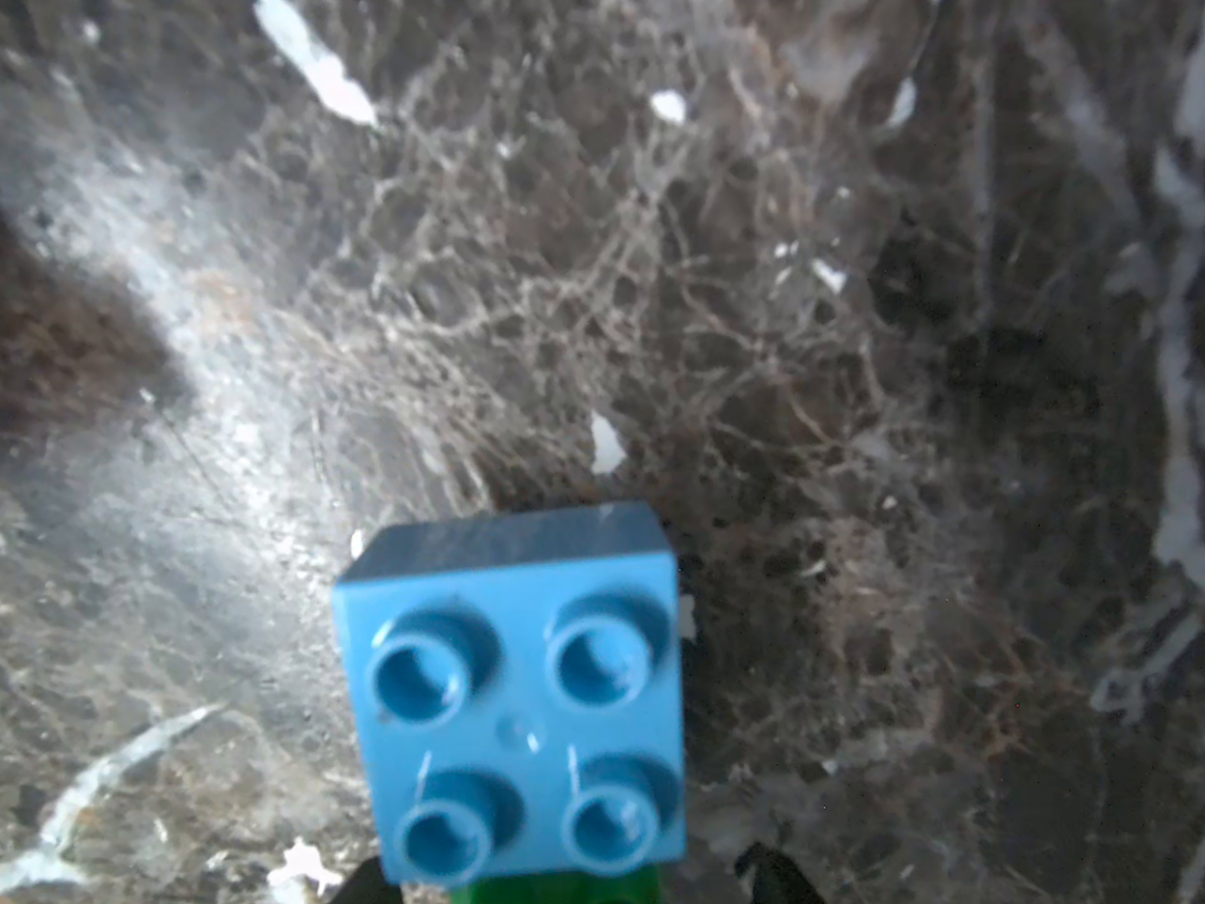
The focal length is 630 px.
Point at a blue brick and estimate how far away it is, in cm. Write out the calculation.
Position in the image: (506, 626)
Edges: (354, 716), (680, 683)
Apparent size = sqrt((680 - 354)**2 + (716 - 683)**2) = 328 px
Physical size ~ 3.1 cm
Distance = focal length * physical size / apparent size = 630 * 3.1 / 328 = 6.0 cm
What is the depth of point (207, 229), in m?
0.083
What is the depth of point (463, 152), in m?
0.081
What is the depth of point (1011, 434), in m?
0.093
